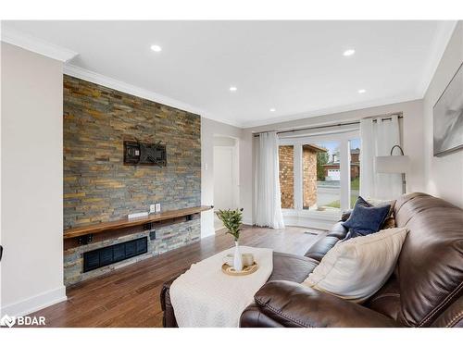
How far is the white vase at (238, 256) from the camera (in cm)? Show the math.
Opposite edges: (237, 240), (237, 271)
True span ~ 22.8 cm
Apparent span = 271 - 240 = 31 px
Focal length ~ 220 px
Depth = focal length * true span / apparent span = 220 * 22.8 / 31 = 161.8 cm
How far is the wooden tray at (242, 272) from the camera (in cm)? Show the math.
Opposite edges: (221, 269), (257, 268)
True span ~ 26.8 cm
Apparent span = sqrt((257 - 221)**2 + (269 - 268)**2) = 36 px
Depth = focal length * true span / apparent span = 220 * 26.8 / 36 = 163.8 cm
